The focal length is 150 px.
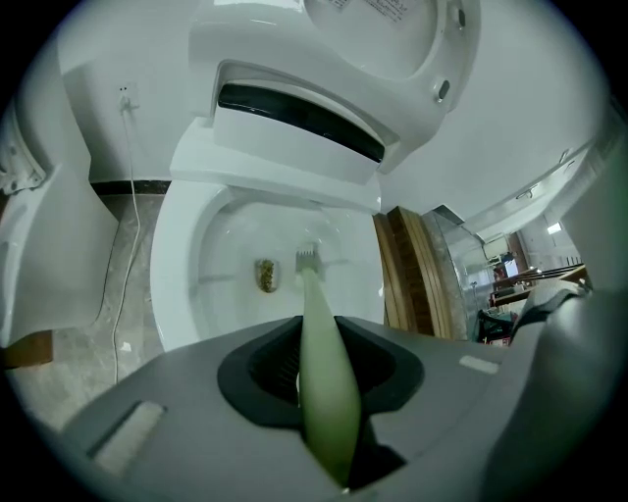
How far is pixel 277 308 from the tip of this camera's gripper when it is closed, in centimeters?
32.1

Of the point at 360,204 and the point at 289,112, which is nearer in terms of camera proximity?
the point at 289,112

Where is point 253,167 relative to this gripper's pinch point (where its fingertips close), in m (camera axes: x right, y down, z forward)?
(-0.104, -0.179, 0.091)

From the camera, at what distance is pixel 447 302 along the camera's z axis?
785 millimetres

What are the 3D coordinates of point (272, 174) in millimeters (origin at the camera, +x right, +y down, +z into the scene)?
(-69, -119, 215)

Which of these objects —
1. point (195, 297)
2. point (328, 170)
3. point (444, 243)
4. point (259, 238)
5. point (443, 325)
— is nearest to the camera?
point (195, 297)

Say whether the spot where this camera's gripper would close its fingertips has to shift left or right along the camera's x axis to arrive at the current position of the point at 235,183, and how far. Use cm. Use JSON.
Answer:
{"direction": "left", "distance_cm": 13.5}

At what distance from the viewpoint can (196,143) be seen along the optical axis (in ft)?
0.518

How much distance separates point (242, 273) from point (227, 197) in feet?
0.641

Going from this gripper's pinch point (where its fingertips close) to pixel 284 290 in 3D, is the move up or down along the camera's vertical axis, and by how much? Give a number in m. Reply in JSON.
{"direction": "down", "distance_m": 0.069}

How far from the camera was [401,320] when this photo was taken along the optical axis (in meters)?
0.692

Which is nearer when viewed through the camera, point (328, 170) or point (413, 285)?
point (328, 170)

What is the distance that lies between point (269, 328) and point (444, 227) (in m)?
1.422

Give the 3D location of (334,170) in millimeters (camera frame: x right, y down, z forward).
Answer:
(33, -143, 249)

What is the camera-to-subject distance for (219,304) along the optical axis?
25.3 centimetres

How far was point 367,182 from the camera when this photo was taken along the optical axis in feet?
0.999

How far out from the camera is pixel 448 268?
83.1 centimetres

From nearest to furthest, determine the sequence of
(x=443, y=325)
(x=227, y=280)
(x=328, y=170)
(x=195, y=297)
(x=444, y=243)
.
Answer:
(x=195, y=297) → (x=328, y=170) → (x=227, y=280) → (x=443, y=325) → (x=444, y=243)

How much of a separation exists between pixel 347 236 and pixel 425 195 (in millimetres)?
831

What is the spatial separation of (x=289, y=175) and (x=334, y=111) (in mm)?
130

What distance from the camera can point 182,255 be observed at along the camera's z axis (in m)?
0.148

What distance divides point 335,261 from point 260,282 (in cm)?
21.8

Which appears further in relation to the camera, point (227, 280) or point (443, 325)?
point (443, 325)

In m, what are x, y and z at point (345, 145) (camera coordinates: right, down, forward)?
(0.050, -0.172, 0.215)

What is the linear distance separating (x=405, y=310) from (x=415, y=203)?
68.3 centimetres

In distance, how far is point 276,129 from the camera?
173 millimetres

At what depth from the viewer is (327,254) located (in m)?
0.372
